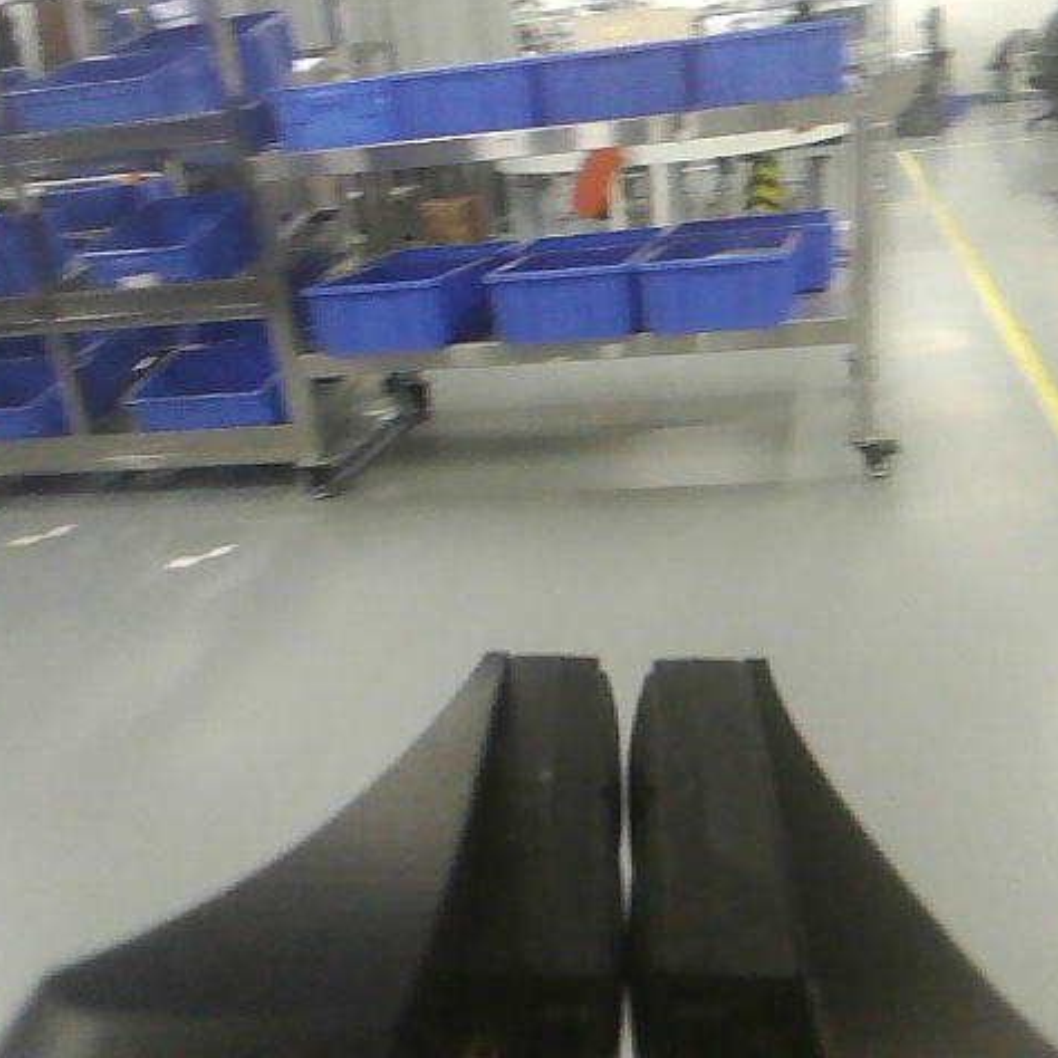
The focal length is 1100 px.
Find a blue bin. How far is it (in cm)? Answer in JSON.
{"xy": [795, 59], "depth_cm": 234.0}
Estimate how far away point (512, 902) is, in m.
0.082
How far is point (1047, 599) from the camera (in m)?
1.971
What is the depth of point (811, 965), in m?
0.070
